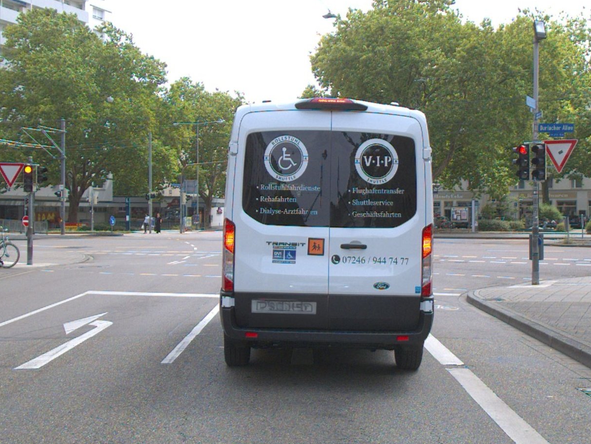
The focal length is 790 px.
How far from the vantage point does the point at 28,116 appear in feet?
255

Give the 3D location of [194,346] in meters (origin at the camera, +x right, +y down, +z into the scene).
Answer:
(-1.17, 1.37, 9.23)

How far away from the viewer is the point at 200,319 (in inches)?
463

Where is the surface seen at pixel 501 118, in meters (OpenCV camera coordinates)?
(14.94, -7.19, 56.99)

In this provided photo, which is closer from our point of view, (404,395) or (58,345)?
(404,395)

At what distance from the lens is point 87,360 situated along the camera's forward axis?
8626 millimetres

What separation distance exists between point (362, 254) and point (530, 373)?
224cm

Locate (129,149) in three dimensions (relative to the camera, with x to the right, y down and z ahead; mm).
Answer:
(-16426, -6824, 79178)

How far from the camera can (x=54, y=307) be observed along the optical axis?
46.9 ft

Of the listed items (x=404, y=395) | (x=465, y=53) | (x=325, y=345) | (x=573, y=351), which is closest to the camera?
(x=404, y=395)

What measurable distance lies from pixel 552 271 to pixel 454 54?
125ft

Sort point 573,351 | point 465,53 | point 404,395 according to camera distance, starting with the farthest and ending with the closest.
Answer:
point 465,53 > point 573,351 > point 404,395

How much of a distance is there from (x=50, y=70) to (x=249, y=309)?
73.0 metres

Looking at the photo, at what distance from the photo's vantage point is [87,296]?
16218 mm

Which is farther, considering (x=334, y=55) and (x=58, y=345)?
(x=334, y=55)

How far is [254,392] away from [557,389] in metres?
2.76

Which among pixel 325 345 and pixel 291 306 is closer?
pixel 291 306

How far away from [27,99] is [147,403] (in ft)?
249

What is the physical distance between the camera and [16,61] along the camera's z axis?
262 feet

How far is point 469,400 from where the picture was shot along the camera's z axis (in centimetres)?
689

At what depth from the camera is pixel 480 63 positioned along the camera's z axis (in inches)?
2240

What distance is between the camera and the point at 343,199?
23.3ft

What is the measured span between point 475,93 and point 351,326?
55425 millimetres
